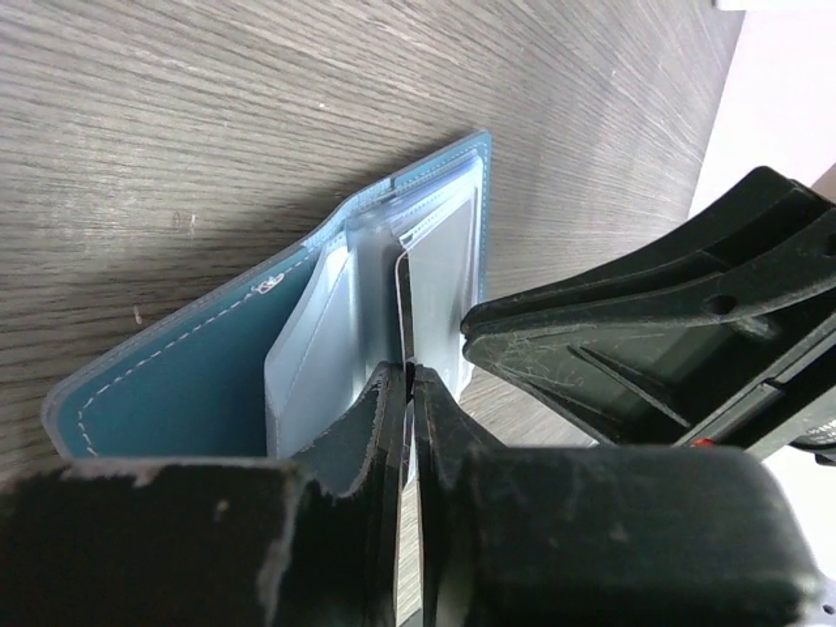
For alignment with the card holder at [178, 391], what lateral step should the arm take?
left 4.8 centimetres
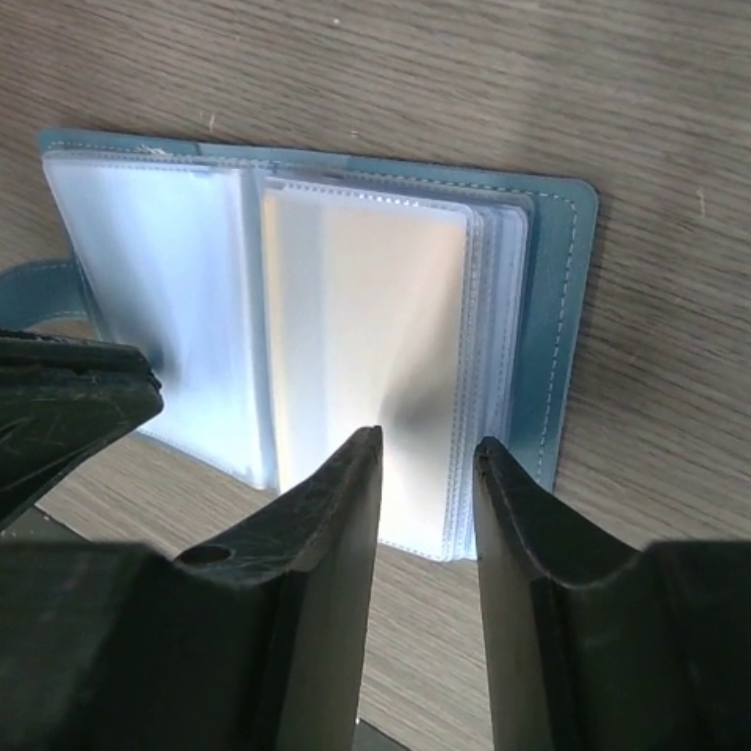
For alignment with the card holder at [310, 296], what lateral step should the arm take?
left 2.8 centimetres
